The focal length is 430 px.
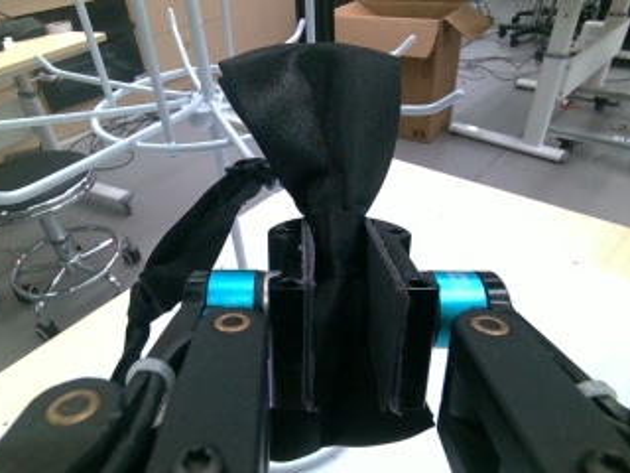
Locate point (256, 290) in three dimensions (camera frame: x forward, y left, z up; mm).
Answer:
(82, 11, -10)

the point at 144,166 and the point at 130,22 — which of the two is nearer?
the point at 144,166

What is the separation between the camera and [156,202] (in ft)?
5.646

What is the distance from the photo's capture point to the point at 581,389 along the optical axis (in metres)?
0.061

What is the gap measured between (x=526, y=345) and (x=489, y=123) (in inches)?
92.15

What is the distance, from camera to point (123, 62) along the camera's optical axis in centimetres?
235.9

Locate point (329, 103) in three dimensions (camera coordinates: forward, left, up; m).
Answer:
(0.101, -0.003, 0.031)

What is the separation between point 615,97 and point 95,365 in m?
2.600

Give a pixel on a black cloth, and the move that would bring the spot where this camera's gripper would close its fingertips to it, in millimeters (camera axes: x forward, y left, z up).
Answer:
[323,138], offset (-13, 2, 30)

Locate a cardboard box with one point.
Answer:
(430, 99)

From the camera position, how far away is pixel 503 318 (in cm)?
7.3

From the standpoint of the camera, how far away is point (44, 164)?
42.83 inches

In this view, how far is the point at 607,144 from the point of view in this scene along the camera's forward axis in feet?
5.830

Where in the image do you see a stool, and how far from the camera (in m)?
(24, 170), 1.065 m

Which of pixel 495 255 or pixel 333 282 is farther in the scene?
pixel 495 255

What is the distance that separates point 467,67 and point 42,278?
2.751m

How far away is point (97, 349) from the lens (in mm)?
357

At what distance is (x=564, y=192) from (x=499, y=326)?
5.991 ft

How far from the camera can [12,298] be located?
1286 mm

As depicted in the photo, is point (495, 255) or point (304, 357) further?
point (495, 255)
